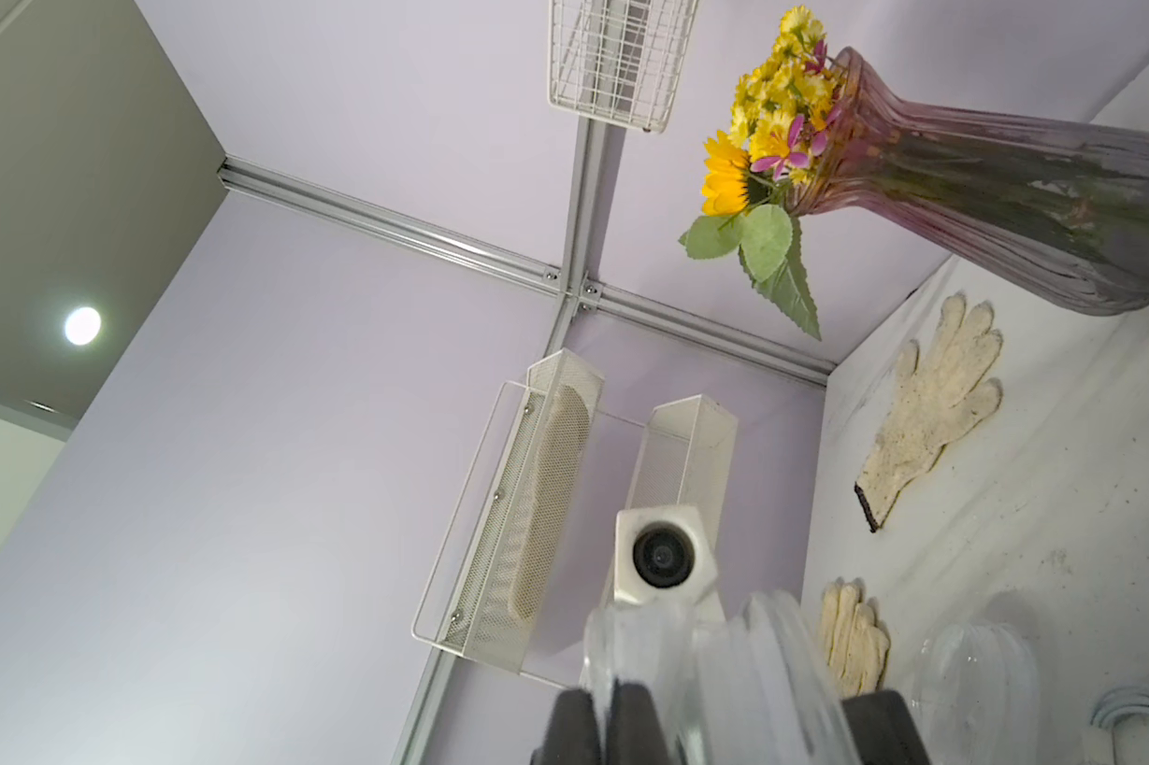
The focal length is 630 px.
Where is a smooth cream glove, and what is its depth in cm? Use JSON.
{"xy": [941, 404], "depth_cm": 56.4}
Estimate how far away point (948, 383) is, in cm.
56.0
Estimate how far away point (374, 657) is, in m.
0.731
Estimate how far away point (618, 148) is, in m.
0.703
